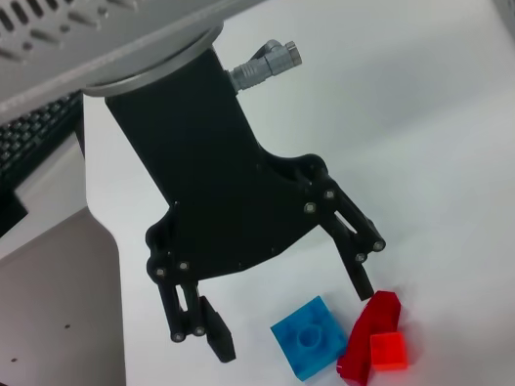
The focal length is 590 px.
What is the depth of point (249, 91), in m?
0.44
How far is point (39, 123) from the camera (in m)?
0.83
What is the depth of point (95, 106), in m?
0.50
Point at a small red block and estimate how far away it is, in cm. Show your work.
Pixel: (387, 346)
Edges: (387, 333), (390, 369)
Size in pixels = sqrt((390 - 387)^2 + (369 - 333)^2) = 36 px
Actual size: about 1.7 cm
Depth = focal length * actual size / size in pixels = 590 * 1.7 / 36 = 27.9 cm
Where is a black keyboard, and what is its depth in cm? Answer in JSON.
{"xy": [1, 160], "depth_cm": 81.9}
